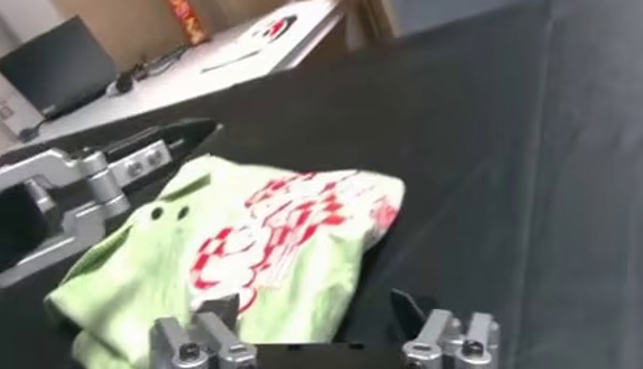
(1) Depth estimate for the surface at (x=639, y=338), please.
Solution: approx. 18.6 centimeters
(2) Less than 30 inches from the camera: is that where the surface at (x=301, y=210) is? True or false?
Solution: true
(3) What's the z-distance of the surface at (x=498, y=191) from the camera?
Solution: approx. 29.1 centimeters
